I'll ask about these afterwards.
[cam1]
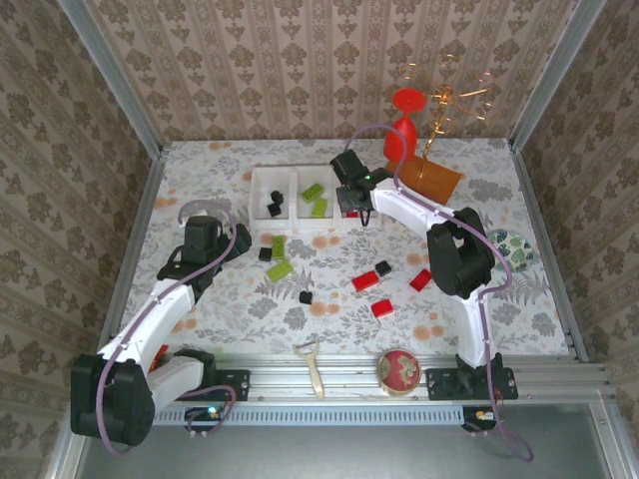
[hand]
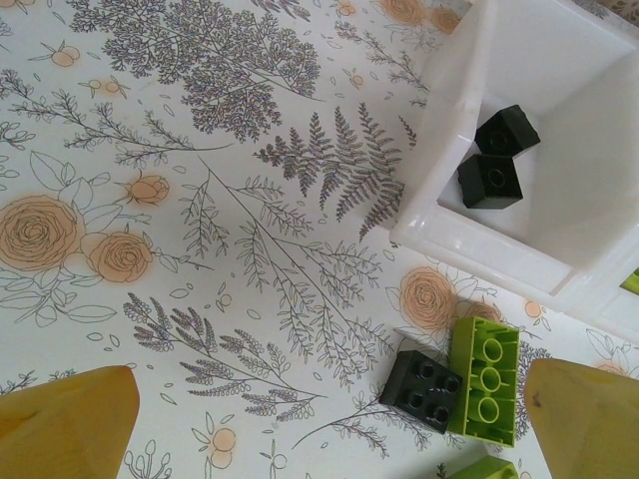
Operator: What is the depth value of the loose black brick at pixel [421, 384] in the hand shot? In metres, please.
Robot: The z-distance from the camera to the loose black brick at pixel [421, 384] in the hand shot is 0.203 metres.
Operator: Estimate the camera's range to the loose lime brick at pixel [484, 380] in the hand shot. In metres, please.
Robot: The z-distance from the camera to the loose lime brick at pixel [484, 380] in the hand shot is 0.223 metres.
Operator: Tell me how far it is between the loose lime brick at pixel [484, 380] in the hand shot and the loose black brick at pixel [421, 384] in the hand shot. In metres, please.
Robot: The vector from the loose lime brick at pixel [484, 380] in the hand shot to the loose black brick at pixel [421, 384] in the hand shot has a length of 0.046 metres.
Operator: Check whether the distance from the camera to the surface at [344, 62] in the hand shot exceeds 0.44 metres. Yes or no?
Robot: no
